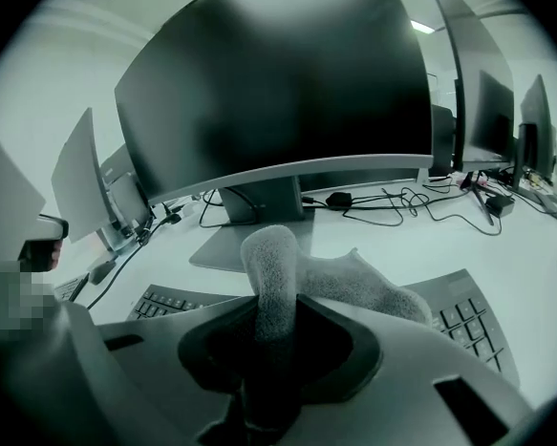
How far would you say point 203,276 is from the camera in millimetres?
207

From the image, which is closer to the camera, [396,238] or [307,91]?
[307,91]

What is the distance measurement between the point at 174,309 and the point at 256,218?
209mm

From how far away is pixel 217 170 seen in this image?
0.661 feet

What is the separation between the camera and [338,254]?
19.0 cm

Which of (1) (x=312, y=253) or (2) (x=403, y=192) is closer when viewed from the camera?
(1) (x=312, y=253)

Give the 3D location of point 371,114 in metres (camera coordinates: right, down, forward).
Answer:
(0.098, -0.117, 0.116)

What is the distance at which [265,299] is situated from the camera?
8.9cm

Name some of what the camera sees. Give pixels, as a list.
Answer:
- grey cloth (330, 274)

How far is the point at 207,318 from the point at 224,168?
0.191 meters

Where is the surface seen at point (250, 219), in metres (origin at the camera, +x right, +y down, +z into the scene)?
(-0.059, -0.008, 0.305)

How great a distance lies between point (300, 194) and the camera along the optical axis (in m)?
0.259

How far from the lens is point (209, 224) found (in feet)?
1.254

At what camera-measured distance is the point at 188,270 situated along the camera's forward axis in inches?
8.92

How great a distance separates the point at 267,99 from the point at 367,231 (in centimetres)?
23.8

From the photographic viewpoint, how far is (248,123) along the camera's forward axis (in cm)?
15.6

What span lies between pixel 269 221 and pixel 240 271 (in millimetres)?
126

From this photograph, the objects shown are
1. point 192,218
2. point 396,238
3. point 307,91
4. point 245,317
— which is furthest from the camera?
point 192,218
